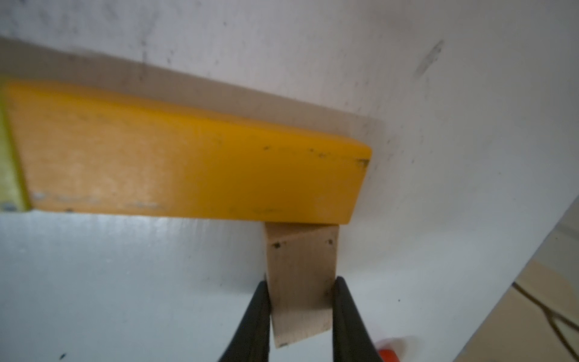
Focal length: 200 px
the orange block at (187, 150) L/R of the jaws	left
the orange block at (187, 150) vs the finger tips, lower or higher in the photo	higher
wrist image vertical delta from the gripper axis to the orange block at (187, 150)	70 millimetres up
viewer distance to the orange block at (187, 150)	54 millimetres
